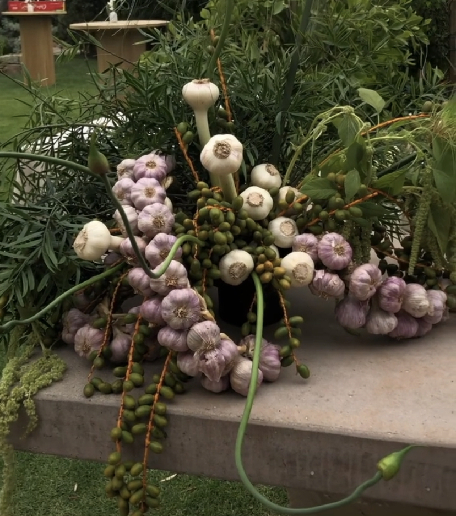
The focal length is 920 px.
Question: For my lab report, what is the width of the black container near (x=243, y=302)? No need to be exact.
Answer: Roughly 0.1 meters.

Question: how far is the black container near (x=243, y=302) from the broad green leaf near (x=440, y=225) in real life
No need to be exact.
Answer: Roughly 0.3 meters.

